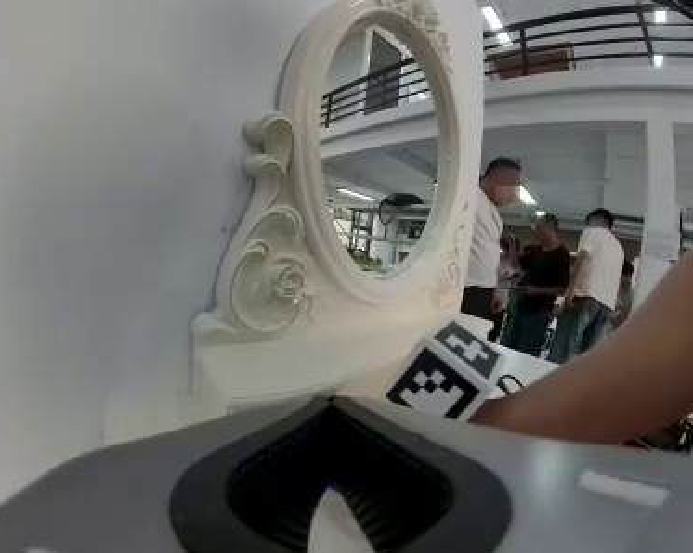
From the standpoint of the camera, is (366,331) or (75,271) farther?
(366,331)

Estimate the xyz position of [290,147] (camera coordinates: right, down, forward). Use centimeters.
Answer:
(-7.6, -17.9, 36.2)

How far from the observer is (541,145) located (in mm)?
2610

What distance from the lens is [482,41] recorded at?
32.79 inches

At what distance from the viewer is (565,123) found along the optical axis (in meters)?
1.932

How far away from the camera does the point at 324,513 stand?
0.759 ft

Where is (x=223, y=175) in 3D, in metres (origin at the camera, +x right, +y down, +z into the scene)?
(-0.168, -0.139, 0.352)

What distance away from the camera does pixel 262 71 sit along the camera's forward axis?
0.350 meters

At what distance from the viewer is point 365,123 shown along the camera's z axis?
3594 millimetres

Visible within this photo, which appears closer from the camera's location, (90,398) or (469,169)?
(90,398)

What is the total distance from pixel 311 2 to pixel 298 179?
339 millimetres

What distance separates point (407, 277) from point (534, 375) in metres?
0.421

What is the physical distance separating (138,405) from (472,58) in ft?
4.110

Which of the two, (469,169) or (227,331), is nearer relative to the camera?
(227,331)

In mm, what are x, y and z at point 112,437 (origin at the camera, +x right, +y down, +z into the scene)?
(-275, 196, 248)

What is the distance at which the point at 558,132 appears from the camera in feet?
7.071

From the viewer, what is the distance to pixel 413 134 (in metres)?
3.127

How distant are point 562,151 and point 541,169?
825 millimetres

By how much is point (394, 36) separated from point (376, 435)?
75.2 cm

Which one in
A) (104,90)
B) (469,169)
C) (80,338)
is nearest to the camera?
(104,90)

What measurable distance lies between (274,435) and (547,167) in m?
4.499

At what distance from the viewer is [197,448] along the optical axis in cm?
6.9

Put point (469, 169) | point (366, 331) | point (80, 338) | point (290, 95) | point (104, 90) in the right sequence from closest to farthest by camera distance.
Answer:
point (104, 90)
point (80, 338)
point (290, 95)
point (366, 331)
point (469, 169)
